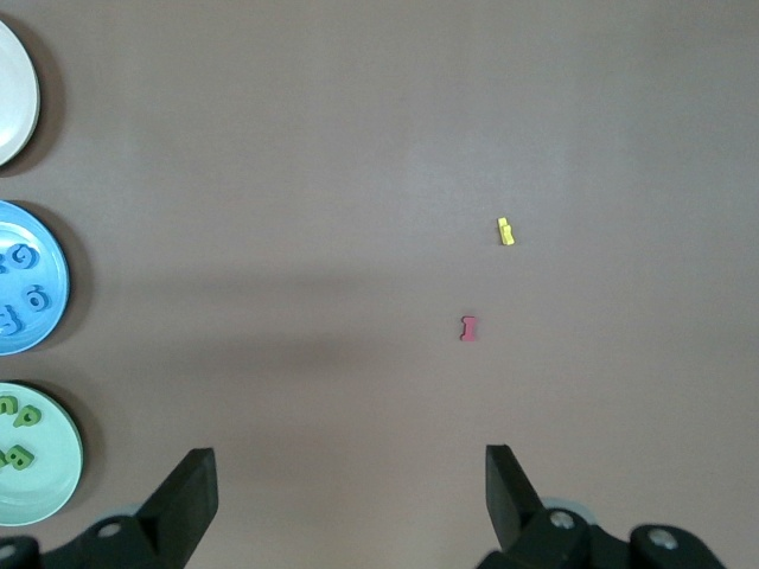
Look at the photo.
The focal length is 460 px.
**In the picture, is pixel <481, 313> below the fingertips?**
No

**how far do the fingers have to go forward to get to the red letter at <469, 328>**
Approximately 42.2 cm

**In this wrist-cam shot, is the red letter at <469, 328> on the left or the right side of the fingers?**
Right

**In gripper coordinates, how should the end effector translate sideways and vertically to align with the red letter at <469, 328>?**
Right: 12.6 cm, down: 4.4 cm

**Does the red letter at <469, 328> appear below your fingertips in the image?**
No

